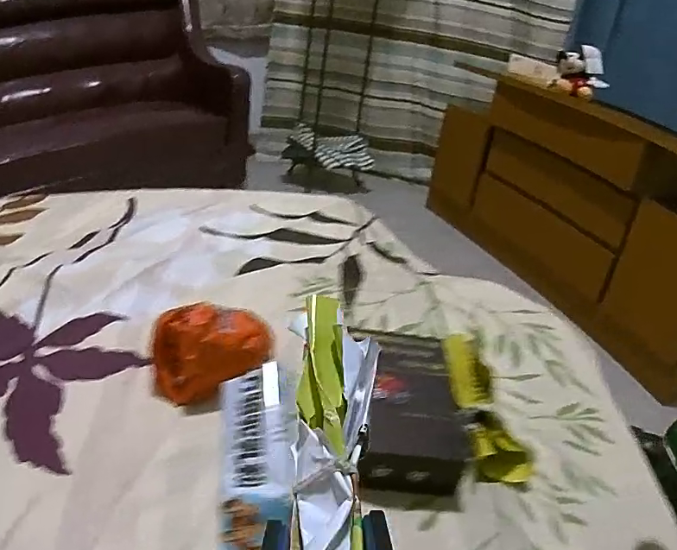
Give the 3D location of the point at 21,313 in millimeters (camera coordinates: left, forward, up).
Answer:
(187, 275, -13)

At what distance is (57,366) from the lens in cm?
23.9

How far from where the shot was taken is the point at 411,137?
2.486 m

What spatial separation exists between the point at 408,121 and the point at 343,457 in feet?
8.142

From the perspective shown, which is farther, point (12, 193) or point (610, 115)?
point (12, 193)

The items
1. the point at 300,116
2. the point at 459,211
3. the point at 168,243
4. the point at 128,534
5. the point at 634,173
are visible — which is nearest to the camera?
the point at 128,534

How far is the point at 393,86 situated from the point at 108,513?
244.4cm

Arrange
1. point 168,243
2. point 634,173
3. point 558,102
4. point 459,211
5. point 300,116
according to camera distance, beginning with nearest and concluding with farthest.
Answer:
point 168,243 < point 634,173 < point 558,102 < point 459,211 < point 300,116

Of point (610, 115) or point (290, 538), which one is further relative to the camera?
point (610, 115)

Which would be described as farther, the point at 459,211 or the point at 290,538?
the point at 459,211

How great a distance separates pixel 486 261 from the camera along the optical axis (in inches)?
75.17

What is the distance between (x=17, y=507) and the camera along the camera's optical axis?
164 millimetres

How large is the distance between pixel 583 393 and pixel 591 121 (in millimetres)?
1413

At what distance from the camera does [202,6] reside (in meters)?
2.359

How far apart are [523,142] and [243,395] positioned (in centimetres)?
176.0

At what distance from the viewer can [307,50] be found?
2339 millimetres

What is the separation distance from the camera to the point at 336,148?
2304mm

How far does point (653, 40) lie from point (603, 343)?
123.5 centimetres

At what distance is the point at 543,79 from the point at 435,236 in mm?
746

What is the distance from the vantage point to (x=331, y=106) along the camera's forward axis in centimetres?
239.4

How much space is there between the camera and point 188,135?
195.2cm

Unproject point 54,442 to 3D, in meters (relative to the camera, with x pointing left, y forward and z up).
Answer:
(0.123, 0.196, -0.066)

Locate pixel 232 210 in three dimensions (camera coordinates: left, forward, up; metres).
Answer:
(0.095, 0.481, 0.062)
